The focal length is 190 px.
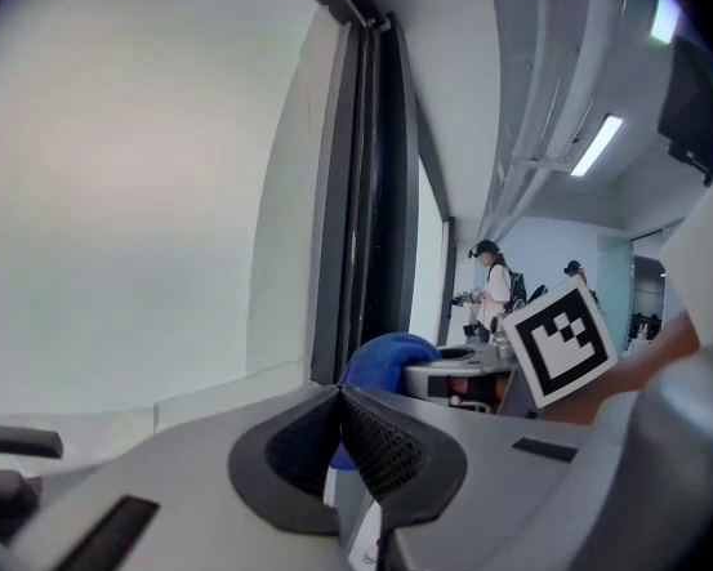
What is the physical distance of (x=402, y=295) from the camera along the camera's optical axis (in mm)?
236

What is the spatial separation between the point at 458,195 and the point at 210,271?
1.483m

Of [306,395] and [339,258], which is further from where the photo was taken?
[339,258]

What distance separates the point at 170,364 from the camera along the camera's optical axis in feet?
0.370

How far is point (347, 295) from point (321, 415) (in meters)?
0.155

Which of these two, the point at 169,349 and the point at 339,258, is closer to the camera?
the point at 169,349

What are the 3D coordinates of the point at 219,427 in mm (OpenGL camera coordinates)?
(-49, -53, -52)

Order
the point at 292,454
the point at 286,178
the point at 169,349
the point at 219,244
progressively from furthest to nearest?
the point at 286,178 > the point at 219,244 > the point at 169,349 > the point at 292,454

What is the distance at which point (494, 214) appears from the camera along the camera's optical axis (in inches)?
75.31

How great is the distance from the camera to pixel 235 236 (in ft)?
0.530

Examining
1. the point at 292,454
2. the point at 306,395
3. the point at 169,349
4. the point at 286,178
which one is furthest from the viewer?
the point at 286,178

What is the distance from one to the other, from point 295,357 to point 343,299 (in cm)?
10.3

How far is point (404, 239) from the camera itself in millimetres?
235

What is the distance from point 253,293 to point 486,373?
0.216 metres

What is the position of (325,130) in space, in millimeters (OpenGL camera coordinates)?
(-41, 231, -245)

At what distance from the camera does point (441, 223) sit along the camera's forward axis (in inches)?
61.53

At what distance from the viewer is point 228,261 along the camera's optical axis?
15.8 centimetres

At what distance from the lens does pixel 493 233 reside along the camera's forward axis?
8.352 feet

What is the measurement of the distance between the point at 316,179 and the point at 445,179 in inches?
44.13

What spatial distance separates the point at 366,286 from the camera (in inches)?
8.84

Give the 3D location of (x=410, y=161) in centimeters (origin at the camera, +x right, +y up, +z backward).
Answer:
(7.8, 17.3, -24.6)

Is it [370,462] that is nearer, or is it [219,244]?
[370,462]

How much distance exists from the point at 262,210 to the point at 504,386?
0.263 meters
